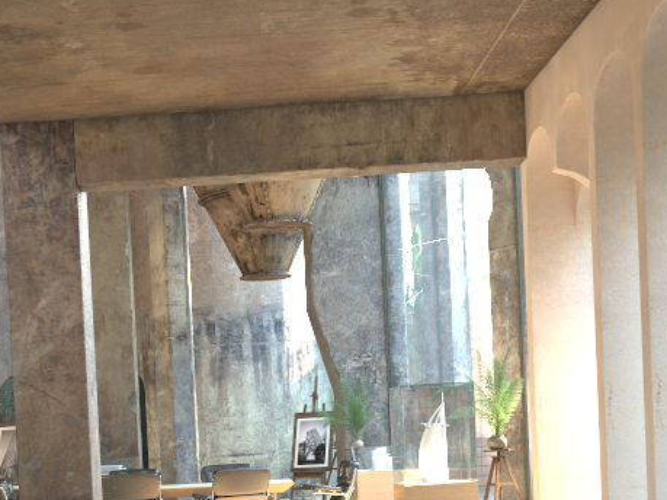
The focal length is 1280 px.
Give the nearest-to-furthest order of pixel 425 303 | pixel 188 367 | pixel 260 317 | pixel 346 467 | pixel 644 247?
pixel 644 247, pixel 346 467, pixel 188 367, pixel 260 317, pixel 425 303

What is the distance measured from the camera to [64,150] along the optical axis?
34.8 ft

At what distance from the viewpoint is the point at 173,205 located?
55.2 ft

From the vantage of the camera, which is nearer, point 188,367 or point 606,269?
point 606,269

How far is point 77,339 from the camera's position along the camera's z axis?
34.1 feet

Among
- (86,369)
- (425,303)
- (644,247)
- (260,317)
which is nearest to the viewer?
(644,247)

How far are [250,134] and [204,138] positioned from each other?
1.24ft

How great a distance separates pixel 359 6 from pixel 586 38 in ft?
5.39

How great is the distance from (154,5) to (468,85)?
3.27 meters

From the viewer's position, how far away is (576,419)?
420 inches

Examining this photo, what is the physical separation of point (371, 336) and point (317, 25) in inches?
341

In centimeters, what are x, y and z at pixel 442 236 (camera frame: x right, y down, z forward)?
(232, -24, 2859)

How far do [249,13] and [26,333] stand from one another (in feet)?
11.3

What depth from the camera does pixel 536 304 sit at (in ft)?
35.3

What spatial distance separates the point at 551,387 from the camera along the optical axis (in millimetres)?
10686

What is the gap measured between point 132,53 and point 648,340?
3.93 metres

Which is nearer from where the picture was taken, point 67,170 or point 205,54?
point 205,54

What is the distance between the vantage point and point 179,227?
16863 millimetres

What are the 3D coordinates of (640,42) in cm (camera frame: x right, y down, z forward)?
(175, -116, 806)

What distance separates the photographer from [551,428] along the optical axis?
10.6m

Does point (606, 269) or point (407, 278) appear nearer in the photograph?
point (606, 269)

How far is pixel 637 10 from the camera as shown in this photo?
8.11 m

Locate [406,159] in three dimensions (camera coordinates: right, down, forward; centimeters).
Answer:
(57, -71, 1081)
